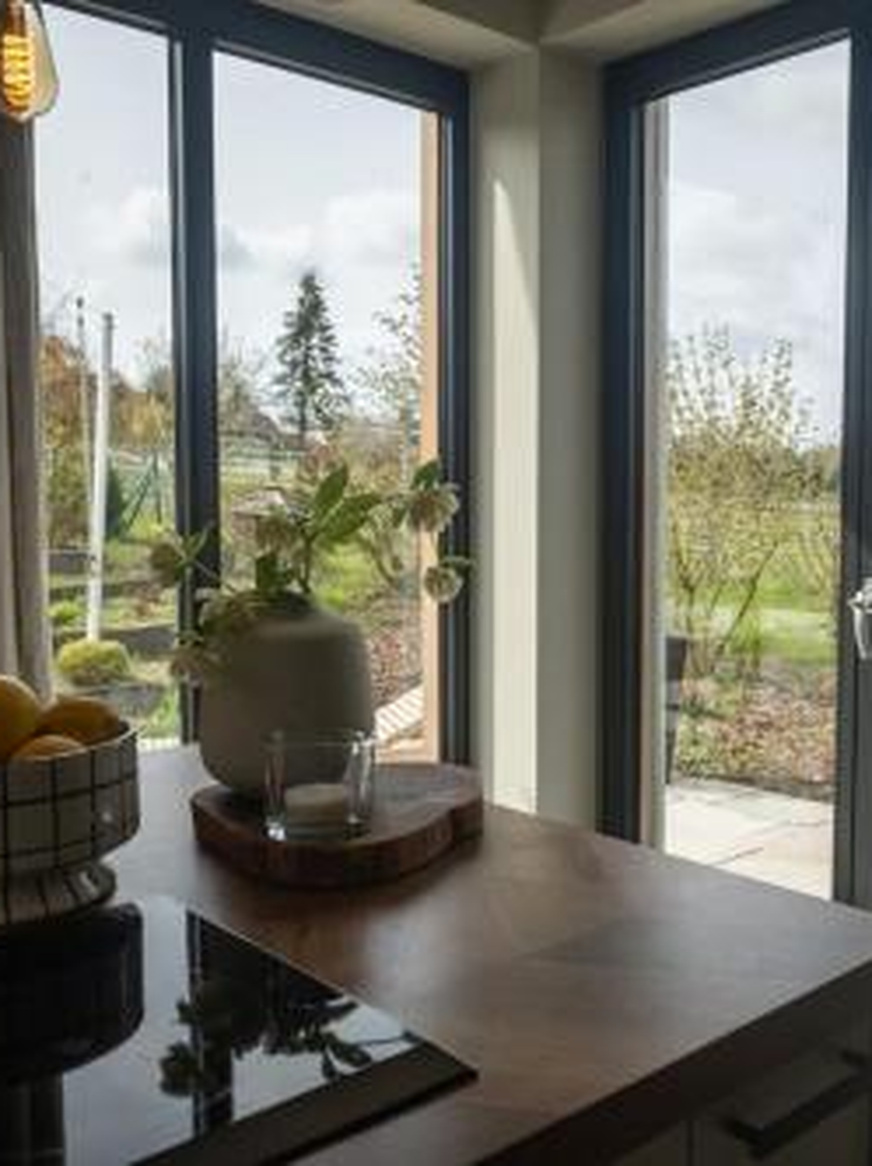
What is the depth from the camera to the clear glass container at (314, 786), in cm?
131.7
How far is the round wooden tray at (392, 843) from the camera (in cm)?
133.3
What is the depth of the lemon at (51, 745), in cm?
109.7
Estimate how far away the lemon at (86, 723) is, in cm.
116.6
